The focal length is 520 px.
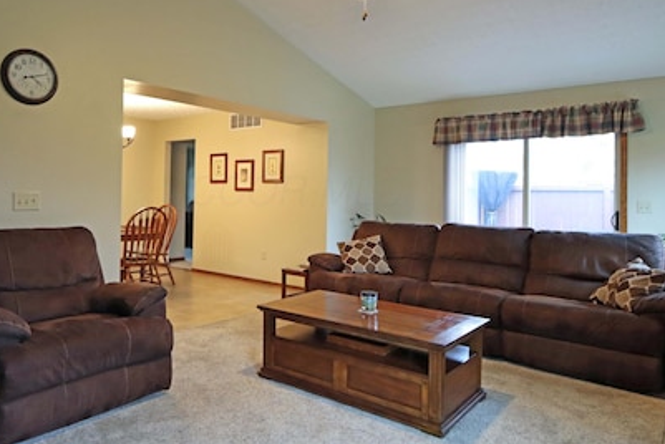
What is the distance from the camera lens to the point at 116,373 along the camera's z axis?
2.70m

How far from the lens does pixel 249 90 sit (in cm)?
477

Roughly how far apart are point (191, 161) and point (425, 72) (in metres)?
4.80

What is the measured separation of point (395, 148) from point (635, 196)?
257 cm

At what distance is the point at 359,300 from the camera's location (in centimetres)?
361

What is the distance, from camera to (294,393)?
306 cm

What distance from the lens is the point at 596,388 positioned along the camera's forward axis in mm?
3378

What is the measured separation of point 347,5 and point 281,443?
3547 mm

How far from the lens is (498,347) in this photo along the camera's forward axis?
383cm

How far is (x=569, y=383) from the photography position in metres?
3.44

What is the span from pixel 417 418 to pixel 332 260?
2.28m

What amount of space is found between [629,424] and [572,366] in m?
0.66

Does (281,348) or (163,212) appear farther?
(163,212)

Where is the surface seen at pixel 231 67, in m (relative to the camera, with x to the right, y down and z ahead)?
(-0.92, -1.41, 4.55)

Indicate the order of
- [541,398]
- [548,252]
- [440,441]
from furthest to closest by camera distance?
[548,252], [541,398], [440,441]

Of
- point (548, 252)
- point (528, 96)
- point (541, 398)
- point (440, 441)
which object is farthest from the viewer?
point (528, 96)

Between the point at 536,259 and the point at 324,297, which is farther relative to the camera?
the point at 536,259

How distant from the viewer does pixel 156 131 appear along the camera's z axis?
26.5 feet

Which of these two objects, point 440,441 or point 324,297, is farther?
point 324,297

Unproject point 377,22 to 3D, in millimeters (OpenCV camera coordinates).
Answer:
(397, -1824, 4646)

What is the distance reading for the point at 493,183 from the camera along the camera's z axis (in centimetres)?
584

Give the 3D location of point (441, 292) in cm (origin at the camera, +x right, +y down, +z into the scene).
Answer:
(83, 53, 411)

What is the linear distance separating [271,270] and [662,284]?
4179 mm
